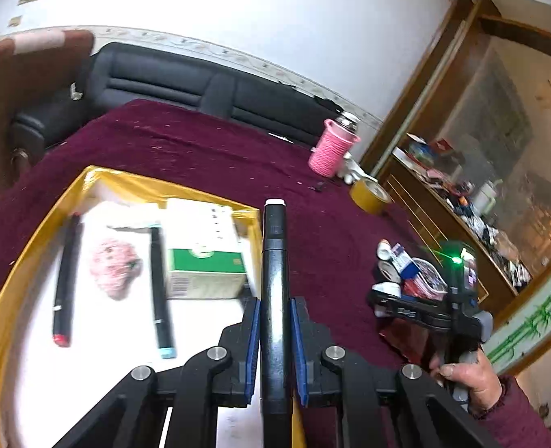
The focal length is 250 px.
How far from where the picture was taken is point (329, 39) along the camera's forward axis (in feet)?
4.488

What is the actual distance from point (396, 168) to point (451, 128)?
1.741ft

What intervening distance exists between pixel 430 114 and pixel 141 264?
176.4 centimetres

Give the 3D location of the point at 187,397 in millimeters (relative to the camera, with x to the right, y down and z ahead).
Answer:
(-24, 47, 53)

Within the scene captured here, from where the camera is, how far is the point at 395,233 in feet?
1.939

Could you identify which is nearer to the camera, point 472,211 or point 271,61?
point 472,211

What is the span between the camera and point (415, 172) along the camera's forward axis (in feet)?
4.206

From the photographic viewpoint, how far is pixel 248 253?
289 millimetres

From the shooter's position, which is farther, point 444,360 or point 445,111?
point 445,111

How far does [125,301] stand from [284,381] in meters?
0.163

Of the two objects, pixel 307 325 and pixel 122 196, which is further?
pixel 122 196

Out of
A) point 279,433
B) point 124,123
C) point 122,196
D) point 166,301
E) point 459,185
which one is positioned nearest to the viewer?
point 279,433

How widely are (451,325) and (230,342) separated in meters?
0.237

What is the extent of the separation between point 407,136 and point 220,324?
1571mm

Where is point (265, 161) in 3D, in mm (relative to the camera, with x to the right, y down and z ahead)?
(-23, -142, 555)

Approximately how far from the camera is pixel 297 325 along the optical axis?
3.70 inches

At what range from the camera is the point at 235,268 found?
0.217 metres

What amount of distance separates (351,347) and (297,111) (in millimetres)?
1527

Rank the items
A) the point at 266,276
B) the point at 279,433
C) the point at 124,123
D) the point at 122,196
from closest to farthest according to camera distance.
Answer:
the point at 279,433 < the point at 266,276 < the point at 122,196 < the point at 124,123

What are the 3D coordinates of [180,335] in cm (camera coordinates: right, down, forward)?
(-8.1, 9.3, 18.4)

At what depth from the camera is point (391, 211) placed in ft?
2.243

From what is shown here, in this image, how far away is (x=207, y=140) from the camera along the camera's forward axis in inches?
20.63

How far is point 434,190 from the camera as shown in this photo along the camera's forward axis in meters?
1.137
